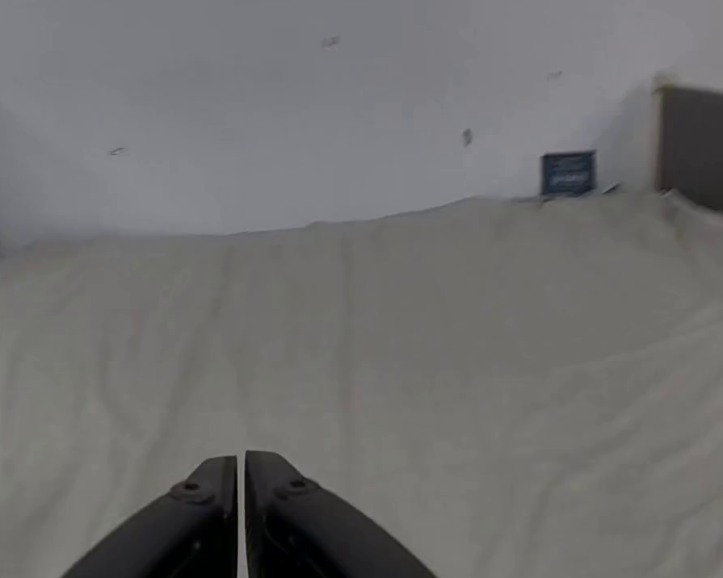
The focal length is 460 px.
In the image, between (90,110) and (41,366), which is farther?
(90,110)

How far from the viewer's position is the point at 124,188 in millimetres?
1193

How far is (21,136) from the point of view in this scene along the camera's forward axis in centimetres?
109.3

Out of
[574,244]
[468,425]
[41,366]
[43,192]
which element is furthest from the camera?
[43,192]

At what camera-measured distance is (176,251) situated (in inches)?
40.47

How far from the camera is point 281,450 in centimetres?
46.3

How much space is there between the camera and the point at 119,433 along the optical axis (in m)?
0.469

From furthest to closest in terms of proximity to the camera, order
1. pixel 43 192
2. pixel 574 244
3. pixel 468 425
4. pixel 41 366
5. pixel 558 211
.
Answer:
pixel 43 192 > pixel 558 211 > pixel 574 244 > pixel 41 366 > pixel 468 425

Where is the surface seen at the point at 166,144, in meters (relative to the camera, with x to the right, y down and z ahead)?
(-0.531, -0.405, 1.153)

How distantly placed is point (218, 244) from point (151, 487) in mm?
742

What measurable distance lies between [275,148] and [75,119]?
0.612m

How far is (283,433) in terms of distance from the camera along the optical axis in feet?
1.595

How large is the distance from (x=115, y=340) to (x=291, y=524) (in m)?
0.697

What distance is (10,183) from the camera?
1150 mm

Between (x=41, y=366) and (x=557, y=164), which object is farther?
(x=557, y=164)

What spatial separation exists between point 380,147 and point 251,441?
926mm

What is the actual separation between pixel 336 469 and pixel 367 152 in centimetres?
93.7

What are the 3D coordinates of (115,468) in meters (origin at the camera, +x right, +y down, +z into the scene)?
(-0.252, 0.200, 0.420)

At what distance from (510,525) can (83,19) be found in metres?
1.456

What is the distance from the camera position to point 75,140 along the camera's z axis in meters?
1.121

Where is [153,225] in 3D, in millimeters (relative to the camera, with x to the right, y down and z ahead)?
(-609, -186, 1244)

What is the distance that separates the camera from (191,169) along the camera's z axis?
1.187m

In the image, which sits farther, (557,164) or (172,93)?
(557,164)
